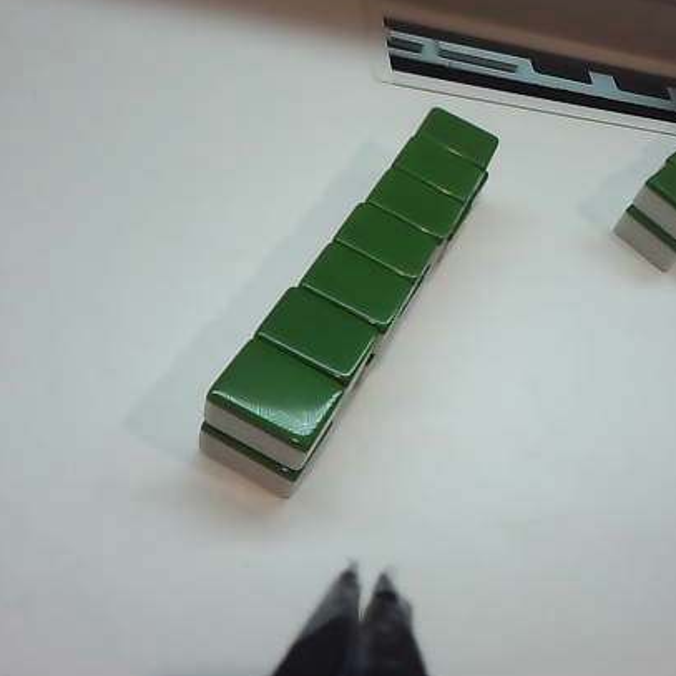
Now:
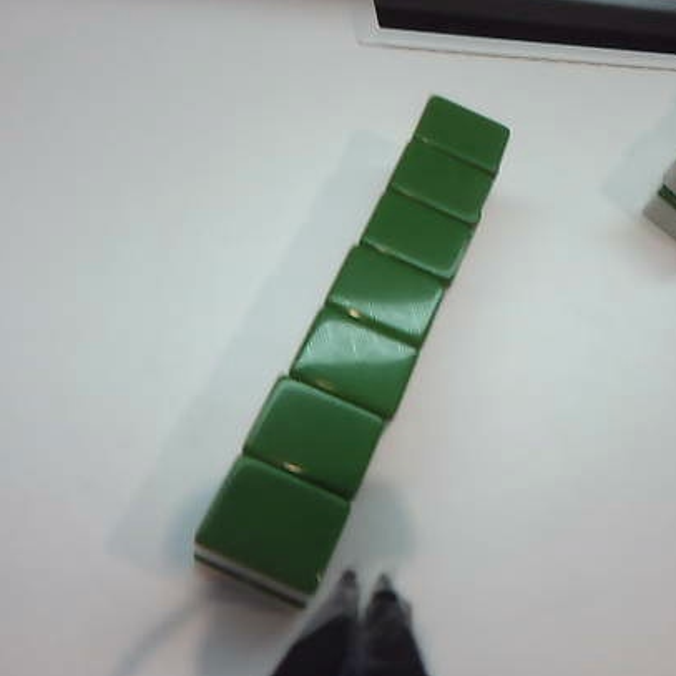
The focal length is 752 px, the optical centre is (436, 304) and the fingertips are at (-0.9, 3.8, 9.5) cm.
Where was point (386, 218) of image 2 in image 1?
[387, 186]
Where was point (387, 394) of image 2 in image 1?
[382, 309]
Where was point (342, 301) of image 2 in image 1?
[345, 242]
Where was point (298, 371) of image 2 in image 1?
[305, 284]
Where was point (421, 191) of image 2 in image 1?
[419, 172]
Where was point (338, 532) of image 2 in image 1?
[332, 404]
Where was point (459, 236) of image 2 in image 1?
[452, 210]
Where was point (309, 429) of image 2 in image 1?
[312, 325]
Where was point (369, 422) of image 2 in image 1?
[364, 327]
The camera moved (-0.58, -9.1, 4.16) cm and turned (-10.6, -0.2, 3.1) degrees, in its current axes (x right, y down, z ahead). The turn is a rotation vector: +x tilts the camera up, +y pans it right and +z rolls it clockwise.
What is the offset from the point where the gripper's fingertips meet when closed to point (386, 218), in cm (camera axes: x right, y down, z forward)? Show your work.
Same point in image 1: (387, 186)
Lens distortion: small
Corrected for the turn = (387, 186) rotated by (10.6, 0.2, -3.1) degrees = (377, 41)
Shift in y = 41 − 218 = -177 px
Pixels from centre = 41 − 304 = -263 px
Depth = (focal length × move down − pixels from centre × move ahead) / shift = (752 × (-9.1) − (-263) × 4.16) / (-177) = (-6843.2 − (-1094.08)) / (-177) = -5749.12 / (-177) = 32.5 cm
Right of the camera = (x − centre x) × depth / focal length = (386 − 436) × 32.5 / 752 = -2.2 cm
Down from the camera = (y − centre y) × depth / focal length = (218 − 304) × 32.5 / 752 = -3.7 cm
Offset = (right, down, depth) − fingertips = (-2.2, -3.7, 32.5) − (-0.9, 3.8, 9.5) = (-1.3, -7.5, 23.0) cm
Is that point where the fingertips would close? no
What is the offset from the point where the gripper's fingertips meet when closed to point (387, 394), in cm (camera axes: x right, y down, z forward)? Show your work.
Same point in image 1: (382, 309)
Lens distortion: small
Corrected for the turn = (382, 309) rotated by (10.6, 0.2, -3.1) degrees = (380, 171)
Shift in y = 171 − 394 = -223 px
Pixels from centre = 171 − 304 = -133 px
Depth = (focal length × move down − pixels from centre × move ahead) / shift = (752 × (-9.1) − (-133) × 4.16) / (-223) = (-6843.2 − (-553.28)) / (-223) = -6289.92 / (-223) = 28.2 cm
Right of the camera = (x − centre x) × depth / focal length = (387 − 436) × 28.2 / 752 = -1.8 cm
Down from the camera = (y − centre y) × depth / focal length = (394 − 304) × 28.2 / 752 = 3.4 cm
Offset = (right, down, depth) − fingertips = (-1.8, 3.4, 28.2) − (-0.9, 3.8, 9.5) = (-0.9, -0.4, 18.7) cm
Is that point where the fingertips would close? no
